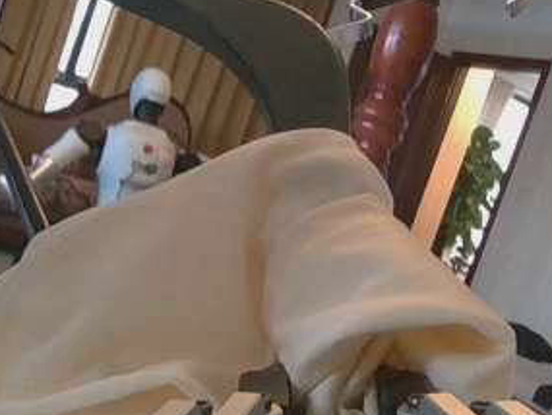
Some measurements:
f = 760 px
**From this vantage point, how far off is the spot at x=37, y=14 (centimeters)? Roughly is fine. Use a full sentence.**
Looking through the camera, the spot at x=37, y=14 is about 496 cm away.

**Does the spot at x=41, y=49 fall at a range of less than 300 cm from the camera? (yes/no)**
No

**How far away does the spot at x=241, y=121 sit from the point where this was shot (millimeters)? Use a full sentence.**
Measured from the camera, the spot at x=241, y=121 is 5600 mm away.

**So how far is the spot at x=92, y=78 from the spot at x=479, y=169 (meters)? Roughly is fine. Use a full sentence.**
Between the spot at x=92, y=78 and the spot at x=479, y=169, the distance is 2.96 m.

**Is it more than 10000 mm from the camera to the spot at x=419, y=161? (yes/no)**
No

